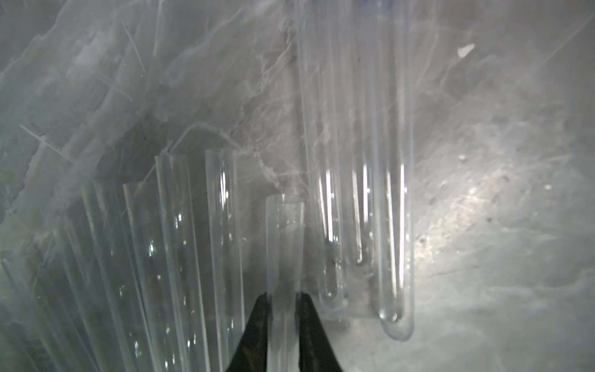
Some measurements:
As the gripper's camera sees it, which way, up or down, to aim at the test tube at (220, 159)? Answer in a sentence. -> In my own camera frame, to point at the test tube at (220, 159) I have to go up.
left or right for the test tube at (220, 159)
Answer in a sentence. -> In this image, the test tube at (220, 159) sits on the gripper's left.
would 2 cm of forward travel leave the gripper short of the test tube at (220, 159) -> Yes
